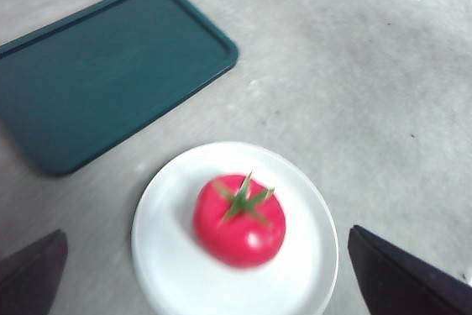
### How much up-down offset separates the plate near (218, 305) from the TCP's approach line in the tool frame, in centimetres?
Down: 17.0 centimetres.

### I need to center on the tomato. Shift left or right?
Right.

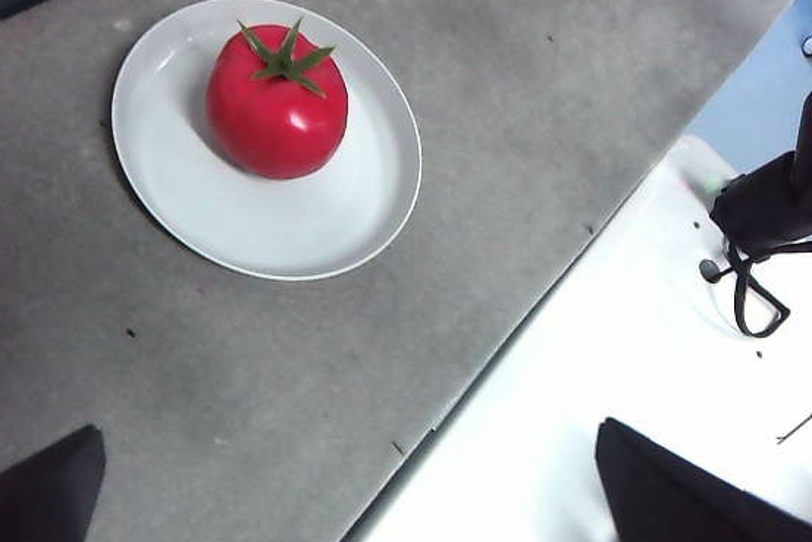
### How much up-down offset separates the tomato from the TCP's approach line in the tool frame, in centimetres?
Up: 3.9 centimetres.

### I need to center on the tomato. Shift left or right?
Left.

